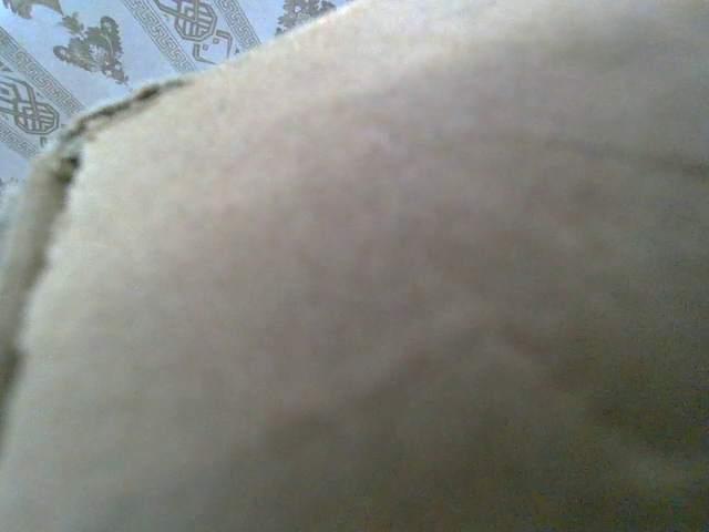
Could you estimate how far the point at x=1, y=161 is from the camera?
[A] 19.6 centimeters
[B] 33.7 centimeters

B

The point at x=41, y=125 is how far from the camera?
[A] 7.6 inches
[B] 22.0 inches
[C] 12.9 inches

C

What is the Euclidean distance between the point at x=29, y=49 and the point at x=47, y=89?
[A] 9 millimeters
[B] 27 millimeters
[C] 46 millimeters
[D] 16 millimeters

B

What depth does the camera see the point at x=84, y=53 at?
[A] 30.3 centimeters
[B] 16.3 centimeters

A

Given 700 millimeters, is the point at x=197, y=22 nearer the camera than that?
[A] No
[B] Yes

B

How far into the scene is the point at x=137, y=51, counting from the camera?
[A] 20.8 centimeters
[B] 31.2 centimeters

B

